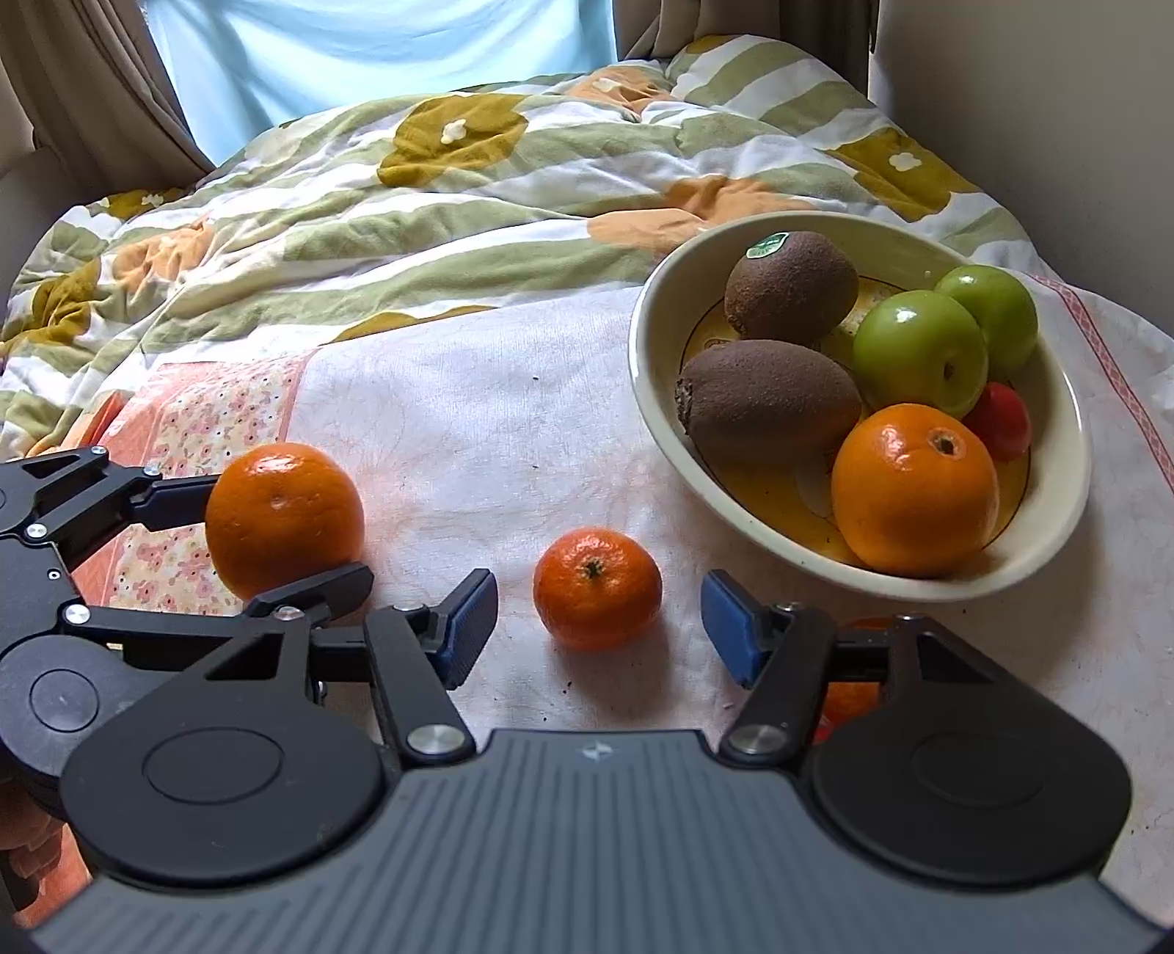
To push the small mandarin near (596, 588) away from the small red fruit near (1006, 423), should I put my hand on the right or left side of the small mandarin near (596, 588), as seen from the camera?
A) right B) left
A
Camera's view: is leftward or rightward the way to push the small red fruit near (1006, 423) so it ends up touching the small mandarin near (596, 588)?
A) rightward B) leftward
B
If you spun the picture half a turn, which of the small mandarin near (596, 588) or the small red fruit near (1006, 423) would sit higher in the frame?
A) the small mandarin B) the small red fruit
A
